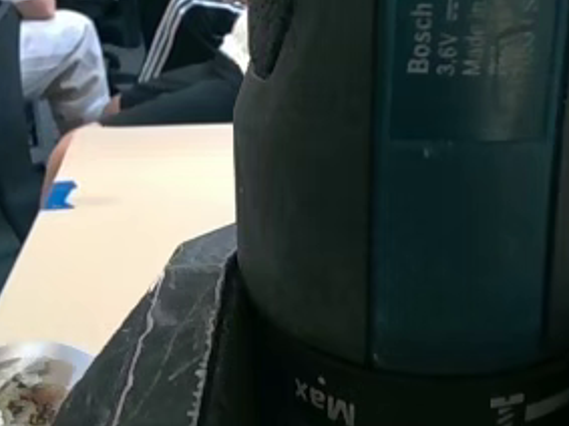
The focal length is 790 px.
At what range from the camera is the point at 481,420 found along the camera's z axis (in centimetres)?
7.1

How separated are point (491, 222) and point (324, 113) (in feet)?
0.052

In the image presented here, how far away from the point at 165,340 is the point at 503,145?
0.108ft

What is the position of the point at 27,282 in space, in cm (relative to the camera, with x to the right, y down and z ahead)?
(-14.0, 3.7, 45.5)

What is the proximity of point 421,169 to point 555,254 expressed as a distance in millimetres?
14

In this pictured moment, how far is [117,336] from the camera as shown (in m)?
0.073

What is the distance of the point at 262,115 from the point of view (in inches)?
2.67

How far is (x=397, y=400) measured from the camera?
70 millimetres

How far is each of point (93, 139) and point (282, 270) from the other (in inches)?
23.86

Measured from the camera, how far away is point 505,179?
0.061m

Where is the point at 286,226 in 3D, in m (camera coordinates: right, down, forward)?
(0.000, 0.001, 0.069)

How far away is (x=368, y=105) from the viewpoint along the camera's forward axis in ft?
0.199

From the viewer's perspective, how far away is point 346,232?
2.57 inches

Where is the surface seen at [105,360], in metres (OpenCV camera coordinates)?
(-0.015, 0.012, 0.070)

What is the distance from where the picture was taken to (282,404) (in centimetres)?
7.9

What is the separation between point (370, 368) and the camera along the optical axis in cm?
7.0
